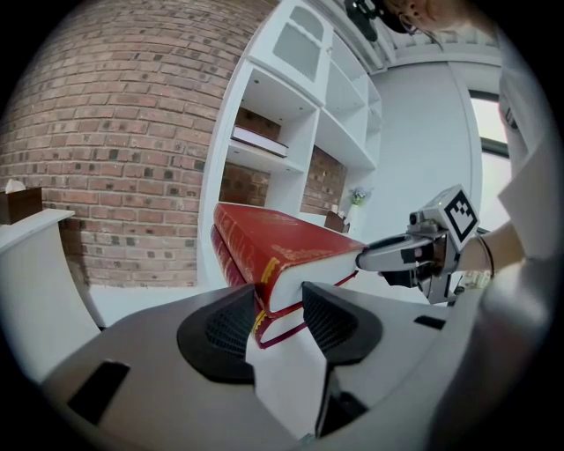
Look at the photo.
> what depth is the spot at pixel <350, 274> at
roughly 15.9 centimeters
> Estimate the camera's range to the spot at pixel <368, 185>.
roughly 85.8 centimeters
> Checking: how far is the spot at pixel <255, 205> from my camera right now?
roughly 68.7 centimeters
